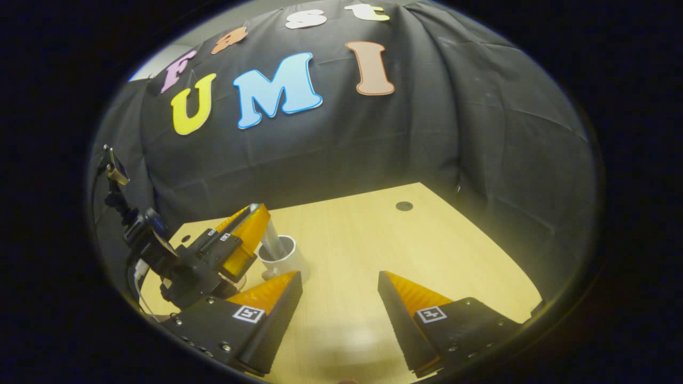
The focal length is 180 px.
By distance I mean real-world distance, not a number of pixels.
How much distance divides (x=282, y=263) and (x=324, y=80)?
620 mm

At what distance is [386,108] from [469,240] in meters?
0.537

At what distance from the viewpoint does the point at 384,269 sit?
0.964 ft

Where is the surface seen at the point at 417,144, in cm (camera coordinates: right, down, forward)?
(28.2, -22.7, 58.2)

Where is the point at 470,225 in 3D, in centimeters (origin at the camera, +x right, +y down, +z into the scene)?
(31.8, 8.1, 33.5)

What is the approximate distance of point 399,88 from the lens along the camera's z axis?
48.2cm

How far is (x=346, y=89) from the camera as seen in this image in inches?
18.92

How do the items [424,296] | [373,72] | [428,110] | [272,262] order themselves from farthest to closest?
1. [428,110]
2. [373,72]
3. [272,262]
4. [424,296]

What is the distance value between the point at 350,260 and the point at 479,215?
1.744 ft

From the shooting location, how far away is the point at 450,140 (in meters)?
0.533

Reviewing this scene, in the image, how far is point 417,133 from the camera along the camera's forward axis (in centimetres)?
55.9

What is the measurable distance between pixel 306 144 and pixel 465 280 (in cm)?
62.5

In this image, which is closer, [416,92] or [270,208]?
[416,92]

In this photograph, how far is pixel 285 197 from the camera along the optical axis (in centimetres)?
64.7

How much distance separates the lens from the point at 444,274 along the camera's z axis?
0.797ft

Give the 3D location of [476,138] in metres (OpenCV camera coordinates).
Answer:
(0.466, -0.234, 0.427)

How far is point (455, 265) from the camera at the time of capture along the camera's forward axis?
25.4 cm

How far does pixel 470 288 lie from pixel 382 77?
727 millimetres

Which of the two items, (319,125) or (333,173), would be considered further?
(333,173)

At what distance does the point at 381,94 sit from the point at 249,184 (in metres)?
0.632

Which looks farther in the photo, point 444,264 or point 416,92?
point 416,92

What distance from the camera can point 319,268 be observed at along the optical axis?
32.0 cm

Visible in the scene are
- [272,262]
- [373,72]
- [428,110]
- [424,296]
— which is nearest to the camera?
[424,296]
